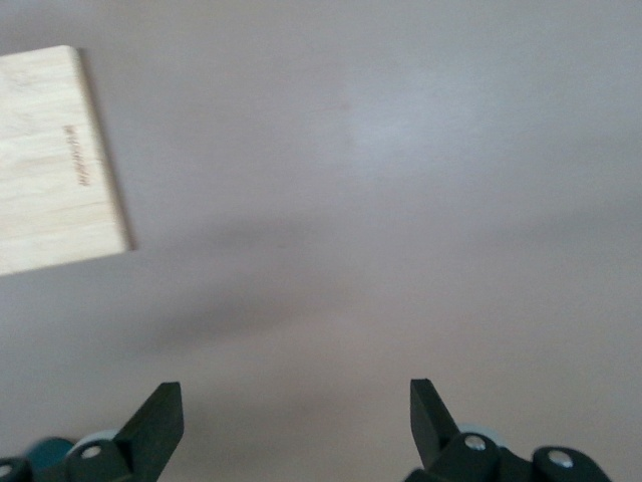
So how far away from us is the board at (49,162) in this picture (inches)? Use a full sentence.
Judging by eye, the board at (49,162) is 17.5 inches from the camera.

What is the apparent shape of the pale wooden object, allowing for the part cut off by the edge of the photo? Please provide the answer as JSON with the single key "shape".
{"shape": "rectangular"}

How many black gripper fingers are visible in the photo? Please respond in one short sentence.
There are two black gripper fingers visible.

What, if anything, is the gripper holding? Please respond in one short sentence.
The gripper is not holding anything.

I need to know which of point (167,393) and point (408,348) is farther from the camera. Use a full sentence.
In terms of distance to the camera, between point (167,393) and point (408,348) the larger belongs to point (408,348).

